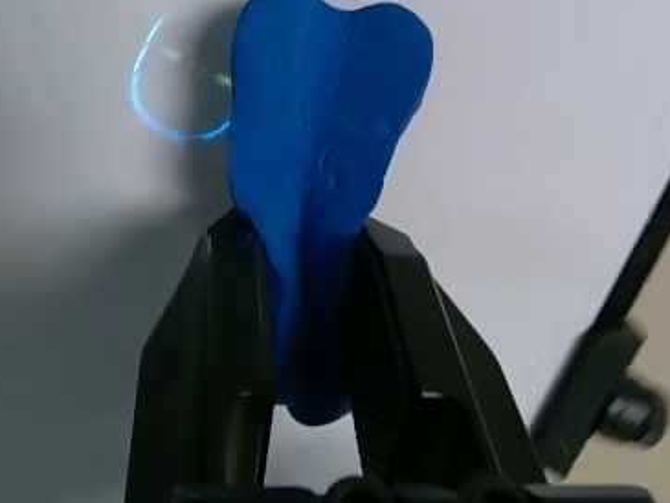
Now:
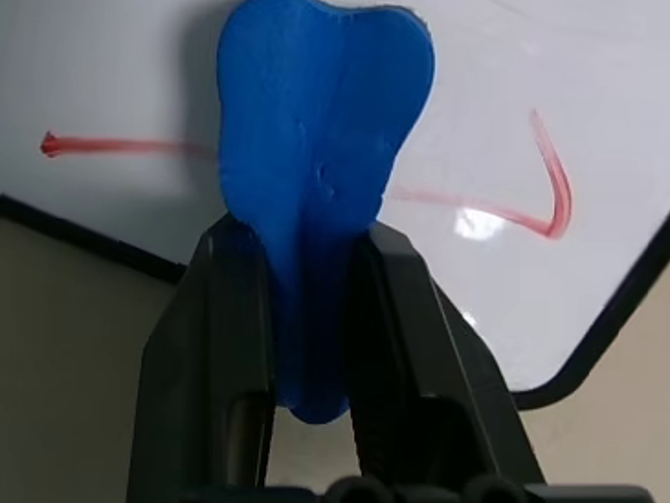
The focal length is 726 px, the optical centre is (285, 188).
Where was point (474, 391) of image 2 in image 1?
on the gripper
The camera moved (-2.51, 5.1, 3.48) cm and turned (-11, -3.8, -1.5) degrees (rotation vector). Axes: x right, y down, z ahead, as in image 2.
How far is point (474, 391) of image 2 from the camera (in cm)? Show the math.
In image 1: it moves with the camera, so can't triangulate
Depth ≈ 8.8 cm
